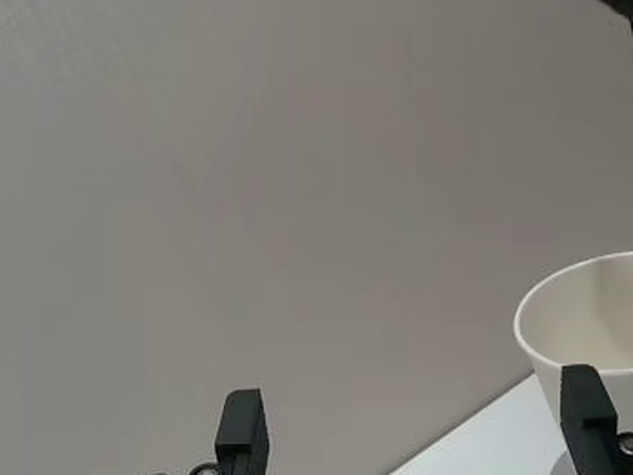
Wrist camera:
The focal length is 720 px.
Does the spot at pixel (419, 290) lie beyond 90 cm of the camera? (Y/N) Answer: N
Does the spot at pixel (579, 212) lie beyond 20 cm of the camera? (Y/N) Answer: Y
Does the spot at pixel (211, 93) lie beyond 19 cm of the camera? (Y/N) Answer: Y
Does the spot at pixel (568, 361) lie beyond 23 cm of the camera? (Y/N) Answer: Y
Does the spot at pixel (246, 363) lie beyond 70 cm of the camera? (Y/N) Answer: N
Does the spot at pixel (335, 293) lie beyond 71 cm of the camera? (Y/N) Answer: N
